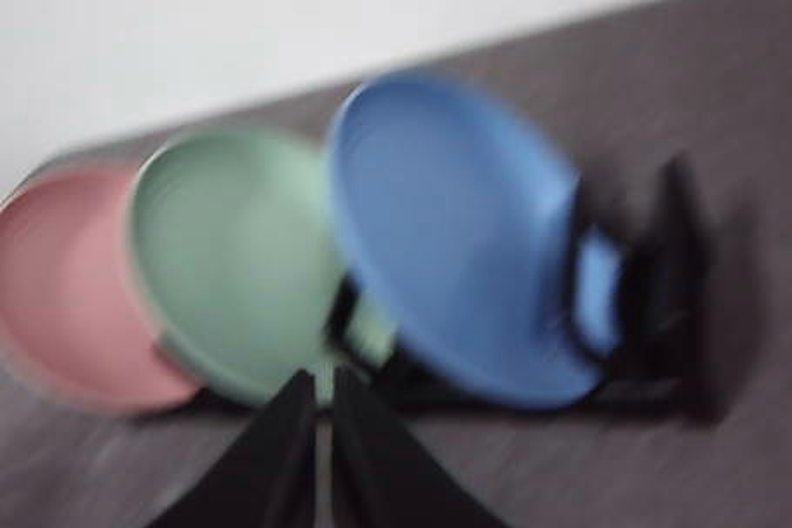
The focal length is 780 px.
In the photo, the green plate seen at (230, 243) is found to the left of the gripper.
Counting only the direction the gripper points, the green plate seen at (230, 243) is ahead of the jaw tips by thirty-six centimetres.
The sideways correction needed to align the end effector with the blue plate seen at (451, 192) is seven centimetres right.
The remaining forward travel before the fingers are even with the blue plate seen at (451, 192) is thirty-one centimetres.
